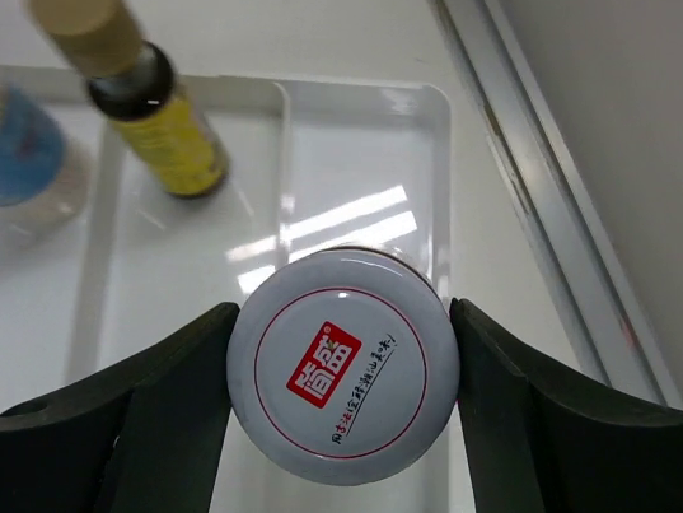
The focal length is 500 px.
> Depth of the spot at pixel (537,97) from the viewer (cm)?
roughly 34.2cm
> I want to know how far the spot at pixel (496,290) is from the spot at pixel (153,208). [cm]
roughly 21.2cm
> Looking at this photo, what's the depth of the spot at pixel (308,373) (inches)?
roughly 4.7in
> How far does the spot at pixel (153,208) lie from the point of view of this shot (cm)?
roughly 30.2cm
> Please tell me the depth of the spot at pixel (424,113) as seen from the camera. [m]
roughly 0.309m
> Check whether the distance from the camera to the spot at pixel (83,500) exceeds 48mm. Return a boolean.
true
